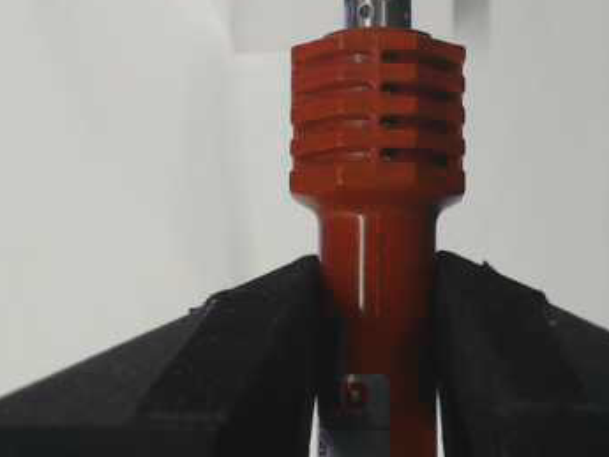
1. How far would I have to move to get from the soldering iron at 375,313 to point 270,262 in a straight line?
About 0.184 m apart.
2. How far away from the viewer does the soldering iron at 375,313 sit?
It's 0.146 m away.
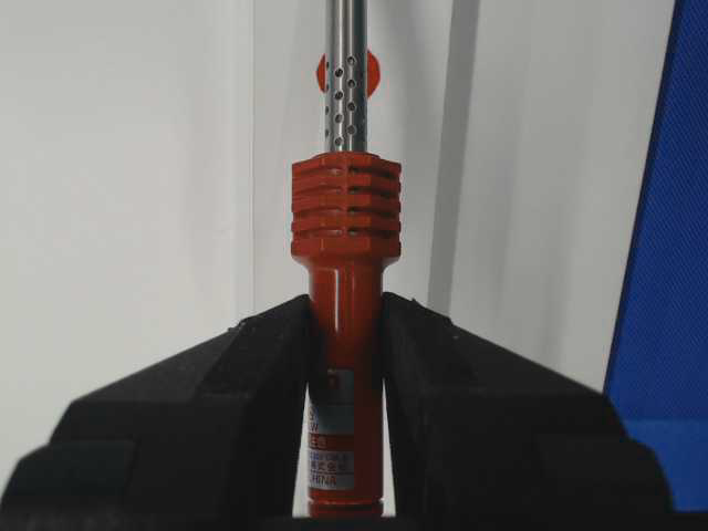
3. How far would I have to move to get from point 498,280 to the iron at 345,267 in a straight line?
About 0.129 m apart.
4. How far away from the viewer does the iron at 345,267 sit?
It's 0.147 m away.
